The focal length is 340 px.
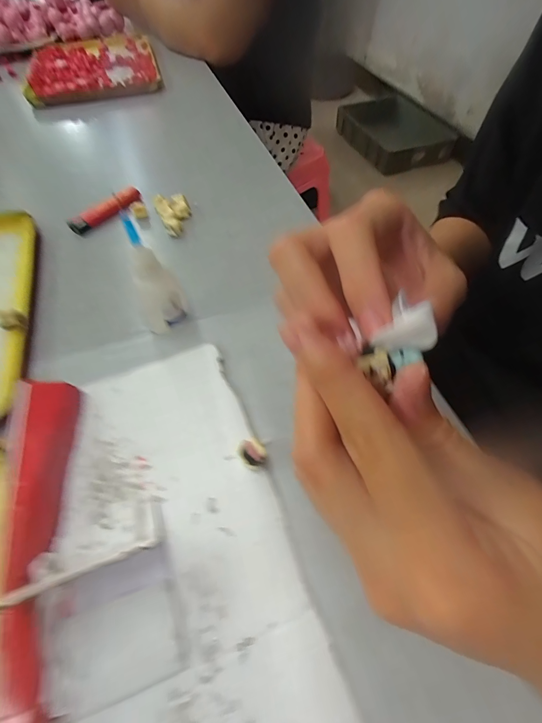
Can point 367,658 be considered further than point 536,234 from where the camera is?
No

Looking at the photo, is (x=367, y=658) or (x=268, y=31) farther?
(x=268, y=31)

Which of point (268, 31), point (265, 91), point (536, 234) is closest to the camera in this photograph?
point (536, 234)

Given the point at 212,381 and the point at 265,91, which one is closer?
the point at 212,381

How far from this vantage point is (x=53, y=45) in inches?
23.61

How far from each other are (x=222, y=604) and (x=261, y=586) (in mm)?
21

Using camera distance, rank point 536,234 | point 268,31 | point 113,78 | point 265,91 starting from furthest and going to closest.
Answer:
point 265,91, point 268,31, point 113,78, point 536,234

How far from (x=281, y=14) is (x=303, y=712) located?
0.926 metres

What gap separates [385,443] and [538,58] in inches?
11.65

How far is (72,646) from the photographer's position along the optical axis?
0.150 meters

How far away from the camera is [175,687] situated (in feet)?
0.491

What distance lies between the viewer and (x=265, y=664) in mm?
154

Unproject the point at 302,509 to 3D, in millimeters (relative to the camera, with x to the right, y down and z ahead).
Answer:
(18, 84, 191)

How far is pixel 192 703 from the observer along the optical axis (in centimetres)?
14.7

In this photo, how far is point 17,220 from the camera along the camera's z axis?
0.323m

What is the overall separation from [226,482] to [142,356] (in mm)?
114

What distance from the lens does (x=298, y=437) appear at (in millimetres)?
110

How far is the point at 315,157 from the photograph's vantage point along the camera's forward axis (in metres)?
1.003

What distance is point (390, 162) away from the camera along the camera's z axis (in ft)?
5.612

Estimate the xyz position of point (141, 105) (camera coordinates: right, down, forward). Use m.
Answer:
(-0.201, -0.396, 0.522)

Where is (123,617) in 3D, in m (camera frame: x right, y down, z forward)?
(-0.069, 0.120, 0.159)

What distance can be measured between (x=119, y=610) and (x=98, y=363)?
0.512ft
